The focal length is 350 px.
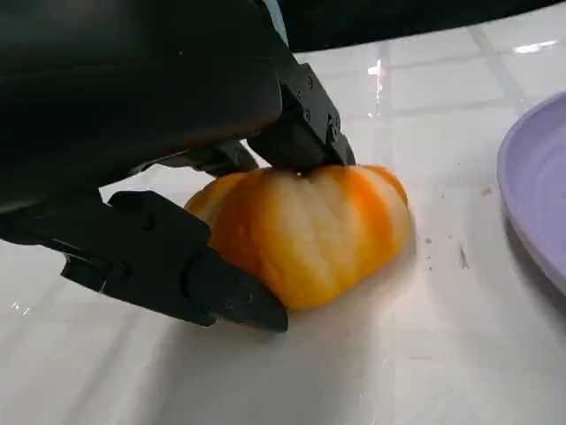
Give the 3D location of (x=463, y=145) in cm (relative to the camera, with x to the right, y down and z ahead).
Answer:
(10.7, -4.2, 21.0)

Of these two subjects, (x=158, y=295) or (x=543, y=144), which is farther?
(x=543, y=144)

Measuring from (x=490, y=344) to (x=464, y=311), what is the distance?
1.5 centimetres

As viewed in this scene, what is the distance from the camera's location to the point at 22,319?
0.184 m

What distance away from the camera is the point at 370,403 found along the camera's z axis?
115 mm

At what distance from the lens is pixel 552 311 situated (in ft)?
0.407

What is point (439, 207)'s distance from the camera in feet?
0.578

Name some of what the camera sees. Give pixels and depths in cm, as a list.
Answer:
- bread (305,229): 12.6 cm
- tabletop (424,354): 12.3 cm

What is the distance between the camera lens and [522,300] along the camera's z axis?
13.0 cm

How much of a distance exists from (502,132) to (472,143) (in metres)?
0.021

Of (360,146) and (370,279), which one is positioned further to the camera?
(360,146)

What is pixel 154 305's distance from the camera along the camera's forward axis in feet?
0.277

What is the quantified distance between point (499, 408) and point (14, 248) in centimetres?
29.0

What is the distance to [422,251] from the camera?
158 mm

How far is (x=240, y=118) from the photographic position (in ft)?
0.255

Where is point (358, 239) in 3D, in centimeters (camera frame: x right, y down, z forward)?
(2.7, 1.0, 13.2)

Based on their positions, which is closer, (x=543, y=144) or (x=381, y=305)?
(x=381, y=305)

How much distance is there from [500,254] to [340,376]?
0.086m
